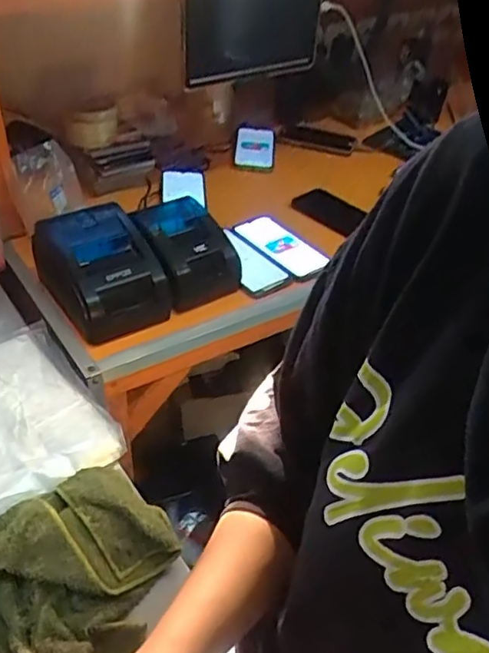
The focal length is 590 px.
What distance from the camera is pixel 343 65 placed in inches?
55.76

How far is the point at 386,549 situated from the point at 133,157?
3.092 feet

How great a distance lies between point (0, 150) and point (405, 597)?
3.322 feet

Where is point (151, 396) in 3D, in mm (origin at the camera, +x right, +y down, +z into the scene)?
(-131, 99, 812)

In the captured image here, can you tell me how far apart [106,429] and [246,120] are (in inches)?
36.13

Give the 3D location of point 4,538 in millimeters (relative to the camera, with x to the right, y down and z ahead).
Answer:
(-205, 180, 464)

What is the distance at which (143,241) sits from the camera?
0.818 meters

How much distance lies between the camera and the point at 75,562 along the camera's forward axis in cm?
48.5

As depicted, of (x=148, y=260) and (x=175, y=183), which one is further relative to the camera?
(x=175, y=183)

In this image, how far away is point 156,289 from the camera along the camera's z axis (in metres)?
0.792

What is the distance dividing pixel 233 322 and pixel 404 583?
1.979ft

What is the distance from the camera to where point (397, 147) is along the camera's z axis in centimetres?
131.7

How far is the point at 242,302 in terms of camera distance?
0.861 meters

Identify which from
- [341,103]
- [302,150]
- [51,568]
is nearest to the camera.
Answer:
[51,568]

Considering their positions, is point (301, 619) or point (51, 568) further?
point (51, 568)

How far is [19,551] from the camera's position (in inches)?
18.46

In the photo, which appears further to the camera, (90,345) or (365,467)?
(90,345)

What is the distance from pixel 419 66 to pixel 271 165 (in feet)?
1.508

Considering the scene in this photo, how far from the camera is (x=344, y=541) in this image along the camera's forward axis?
0.926 ft

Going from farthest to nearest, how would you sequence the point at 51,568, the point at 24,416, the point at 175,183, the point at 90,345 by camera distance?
the point at 175,183
the point at 90,345
the point at 24,416
the point at 51,568

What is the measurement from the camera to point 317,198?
1.150m

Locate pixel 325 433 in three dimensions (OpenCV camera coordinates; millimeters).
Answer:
(43, 59, 321)

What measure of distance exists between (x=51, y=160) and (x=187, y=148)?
1.305 feet
